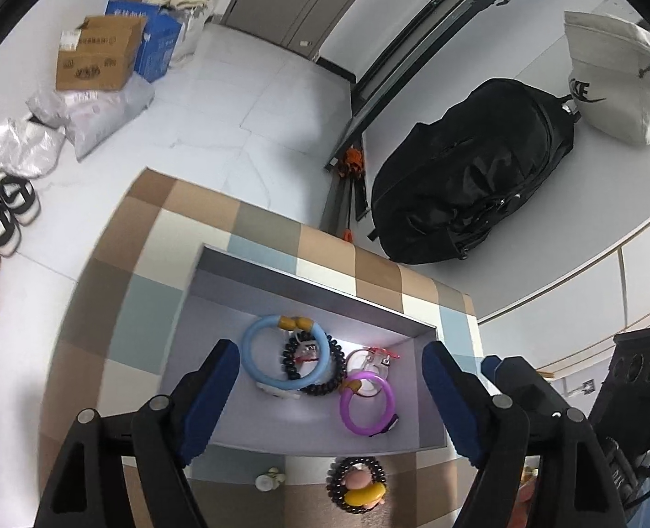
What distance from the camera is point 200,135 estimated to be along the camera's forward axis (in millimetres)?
838

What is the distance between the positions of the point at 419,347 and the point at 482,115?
42.6 cm

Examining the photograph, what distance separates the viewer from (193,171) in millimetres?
754

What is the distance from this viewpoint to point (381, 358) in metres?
0.22

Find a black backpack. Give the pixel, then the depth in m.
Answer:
[467, 168], 0.390 m

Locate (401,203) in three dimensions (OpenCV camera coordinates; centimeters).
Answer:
(14.4, -11.5, 51.1)

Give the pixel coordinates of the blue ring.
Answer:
(246, 351)

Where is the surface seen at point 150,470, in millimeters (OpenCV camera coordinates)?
(-40, 47, 42)

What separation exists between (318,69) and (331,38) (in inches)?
11.75

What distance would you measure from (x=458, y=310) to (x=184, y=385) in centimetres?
35.1

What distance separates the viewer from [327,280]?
257 millimetres

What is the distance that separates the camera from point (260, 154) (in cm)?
94.4

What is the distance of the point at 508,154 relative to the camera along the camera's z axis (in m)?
0.34

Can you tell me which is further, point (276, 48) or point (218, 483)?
point (276, 48)

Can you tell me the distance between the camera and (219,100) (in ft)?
3.24

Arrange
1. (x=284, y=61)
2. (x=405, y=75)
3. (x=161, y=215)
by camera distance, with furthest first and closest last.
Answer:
1. (x=284, y=61)
2. (x=405, y=75)
3. (x=161, y=215)

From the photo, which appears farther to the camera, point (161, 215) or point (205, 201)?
point (205, 201)

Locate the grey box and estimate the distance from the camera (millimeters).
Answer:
(321, 291), 170 millimeters

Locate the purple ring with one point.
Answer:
(344, 408)

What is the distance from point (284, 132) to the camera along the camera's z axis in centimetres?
109.1

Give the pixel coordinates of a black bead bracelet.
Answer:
(337,373)

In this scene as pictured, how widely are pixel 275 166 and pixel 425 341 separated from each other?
889 mm
